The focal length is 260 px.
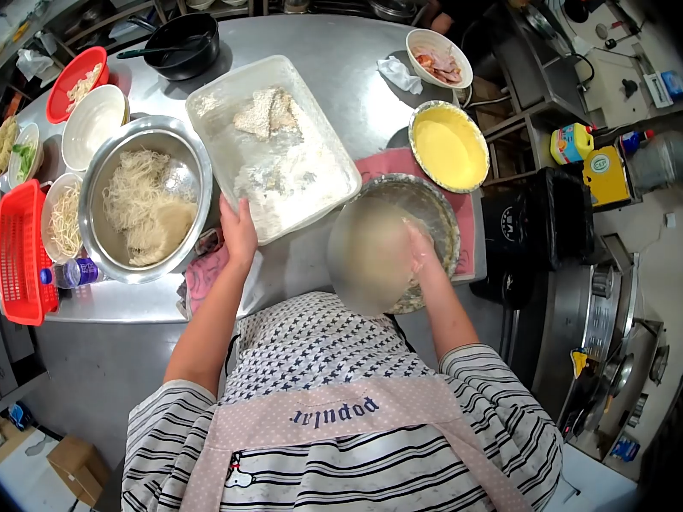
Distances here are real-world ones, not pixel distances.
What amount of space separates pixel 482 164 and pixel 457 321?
43.8 centimetres

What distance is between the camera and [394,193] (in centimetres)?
57.6

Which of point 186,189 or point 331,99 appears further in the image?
point 331,99

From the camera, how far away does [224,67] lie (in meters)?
0.540

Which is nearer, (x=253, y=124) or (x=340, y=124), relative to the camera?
(x=253, y=124)

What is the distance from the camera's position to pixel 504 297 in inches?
49.67

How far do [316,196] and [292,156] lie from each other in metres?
0.104

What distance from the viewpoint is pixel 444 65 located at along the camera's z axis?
1.827 ft

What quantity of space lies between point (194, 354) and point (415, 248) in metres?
0.417

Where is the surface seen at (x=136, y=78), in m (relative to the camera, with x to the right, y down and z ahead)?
(-0.583, -0.511, 0.447)

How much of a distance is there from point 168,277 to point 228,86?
45.6 centimetres

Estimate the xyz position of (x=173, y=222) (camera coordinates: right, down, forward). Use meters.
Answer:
(-0.313, -0.060, 0.417)

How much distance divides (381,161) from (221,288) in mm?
457

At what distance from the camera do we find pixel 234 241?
41.9 cm

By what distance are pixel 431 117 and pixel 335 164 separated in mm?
309

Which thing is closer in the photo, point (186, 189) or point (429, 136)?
point (186, 189)

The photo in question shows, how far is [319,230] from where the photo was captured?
22.94 inches

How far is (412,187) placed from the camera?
544mm

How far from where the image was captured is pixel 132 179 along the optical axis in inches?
16.69

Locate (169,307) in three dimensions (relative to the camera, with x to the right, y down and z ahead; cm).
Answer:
(-40.0, 12.6, 51.4)

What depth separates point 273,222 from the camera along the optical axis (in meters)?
0.537
